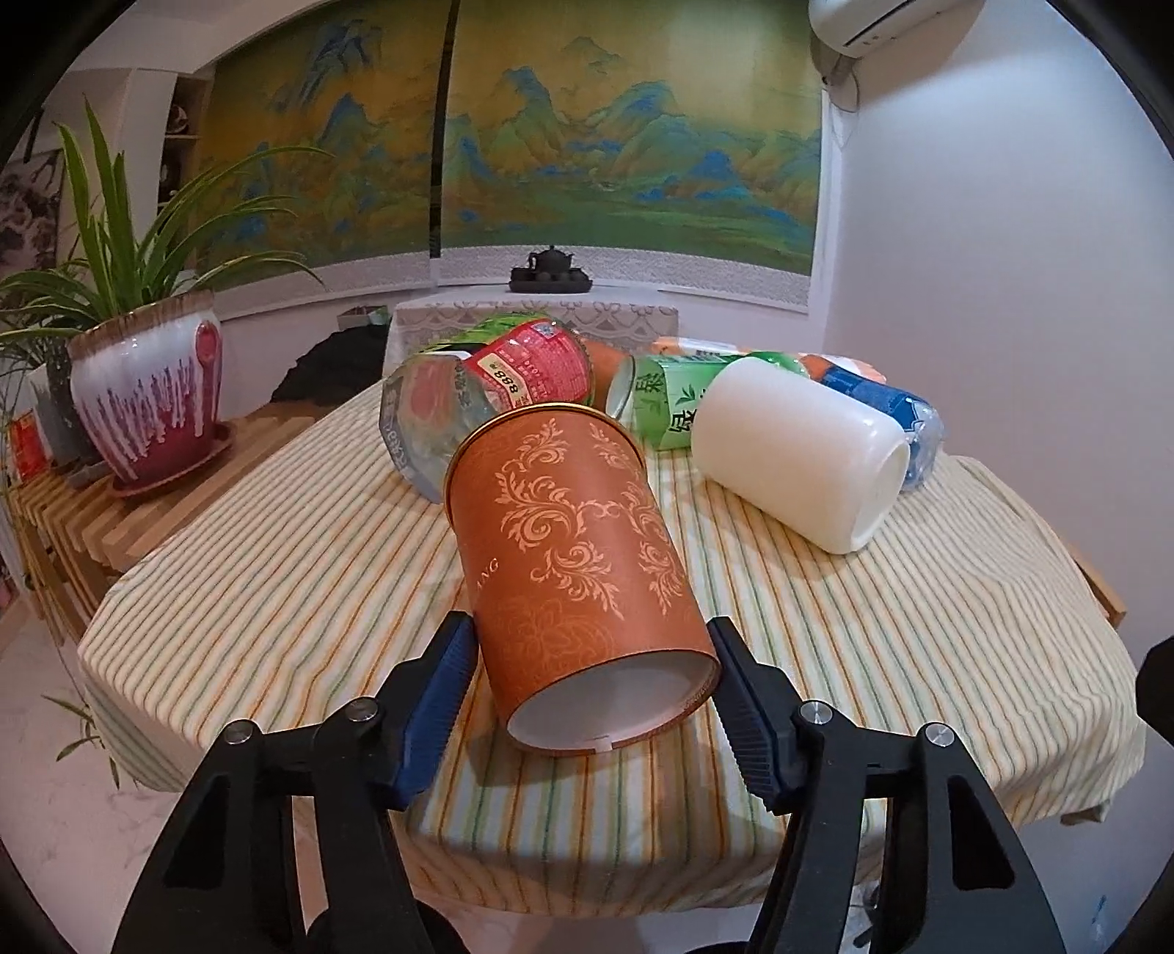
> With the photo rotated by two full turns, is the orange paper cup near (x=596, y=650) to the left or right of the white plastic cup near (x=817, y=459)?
Left.
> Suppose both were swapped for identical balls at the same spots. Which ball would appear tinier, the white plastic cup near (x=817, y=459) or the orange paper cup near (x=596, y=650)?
The white plastic cup.
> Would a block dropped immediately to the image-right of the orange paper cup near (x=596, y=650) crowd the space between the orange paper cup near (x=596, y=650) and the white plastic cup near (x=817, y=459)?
Yes.
